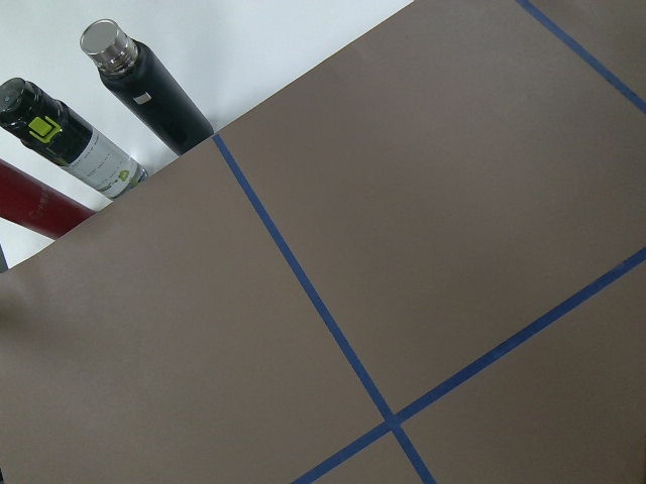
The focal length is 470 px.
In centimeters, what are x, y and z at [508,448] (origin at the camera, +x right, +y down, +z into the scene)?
(17.0, 18.8, 42.9)

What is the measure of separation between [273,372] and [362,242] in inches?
6.70

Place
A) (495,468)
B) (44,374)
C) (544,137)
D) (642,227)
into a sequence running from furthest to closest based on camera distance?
(44,374), (544,137), (642,227), (495,468)

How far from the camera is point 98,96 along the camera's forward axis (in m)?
0.78

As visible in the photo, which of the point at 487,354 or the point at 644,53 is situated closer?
the point at 487,354

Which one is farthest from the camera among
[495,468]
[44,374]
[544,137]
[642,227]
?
[44,374]

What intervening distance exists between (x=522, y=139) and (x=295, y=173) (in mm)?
259

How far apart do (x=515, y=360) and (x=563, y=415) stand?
2.44 inches

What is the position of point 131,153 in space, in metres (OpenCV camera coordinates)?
(-0.297, -0.140, 0.726)

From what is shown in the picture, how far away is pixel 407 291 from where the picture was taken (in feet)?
1.61

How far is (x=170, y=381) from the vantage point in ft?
1.69

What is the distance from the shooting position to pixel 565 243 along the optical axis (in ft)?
1.55

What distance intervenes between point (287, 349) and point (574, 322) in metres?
0.29

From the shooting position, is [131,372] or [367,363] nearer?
[367,363]

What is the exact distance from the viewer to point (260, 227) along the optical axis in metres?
0.55

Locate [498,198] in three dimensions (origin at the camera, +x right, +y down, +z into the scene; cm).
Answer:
(18.7, -4.9, 50.1)

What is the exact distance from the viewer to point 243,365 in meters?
0.50

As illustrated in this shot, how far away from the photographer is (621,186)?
1.570 ft

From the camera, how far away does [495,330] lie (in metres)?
0.46

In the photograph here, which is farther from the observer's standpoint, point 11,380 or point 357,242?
point 11,380

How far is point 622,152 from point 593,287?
0.15 m

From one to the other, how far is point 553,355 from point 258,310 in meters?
0.30

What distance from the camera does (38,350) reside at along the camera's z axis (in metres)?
0.56
